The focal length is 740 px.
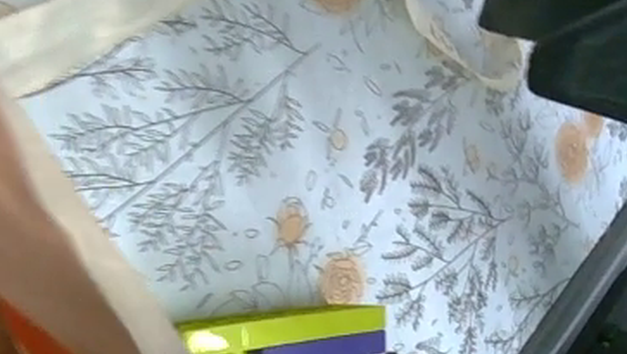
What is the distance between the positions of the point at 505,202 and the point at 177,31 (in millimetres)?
221

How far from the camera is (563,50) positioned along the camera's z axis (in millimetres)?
183

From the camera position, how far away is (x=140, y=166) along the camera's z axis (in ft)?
0.859

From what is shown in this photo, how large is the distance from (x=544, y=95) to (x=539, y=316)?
0.280 meters

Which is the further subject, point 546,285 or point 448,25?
point 546,285

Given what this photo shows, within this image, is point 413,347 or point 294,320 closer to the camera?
point 294,320

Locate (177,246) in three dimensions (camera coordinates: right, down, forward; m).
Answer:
(-0.050, 0.025, 0.269)

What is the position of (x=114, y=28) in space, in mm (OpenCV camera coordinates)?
(-66, -48, 253)

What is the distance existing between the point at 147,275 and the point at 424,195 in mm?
160

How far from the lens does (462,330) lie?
1.251 ft

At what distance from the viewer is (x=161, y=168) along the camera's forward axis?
26.8 centimetres

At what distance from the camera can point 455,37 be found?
1.310ft

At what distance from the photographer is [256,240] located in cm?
29.4

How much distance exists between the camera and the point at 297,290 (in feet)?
1.008

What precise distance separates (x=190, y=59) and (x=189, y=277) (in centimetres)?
8.1

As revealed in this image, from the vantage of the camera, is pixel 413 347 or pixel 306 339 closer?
pixel 306 339

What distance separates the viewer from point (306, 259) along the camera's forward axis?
31.2 centimetres

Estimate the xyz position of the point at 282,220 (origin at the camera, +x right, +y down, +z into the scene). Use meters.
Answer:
(-0.013, 0.018, 0.305)

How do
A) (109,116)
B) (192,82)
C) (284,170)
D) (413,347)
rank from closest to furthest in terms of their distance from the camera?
1. (109,116)
2. (192,82)
3. (284,170)
4. (413,347)

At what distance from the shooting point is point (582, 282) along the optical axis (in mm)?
472

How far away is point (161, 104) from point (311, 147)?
7.4 centimetres

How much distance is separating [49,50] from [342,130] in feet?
0.460

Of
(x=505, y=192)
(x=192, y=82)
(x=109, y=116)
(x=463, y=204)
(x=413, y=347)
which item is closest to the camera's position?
(x=109, y=116)
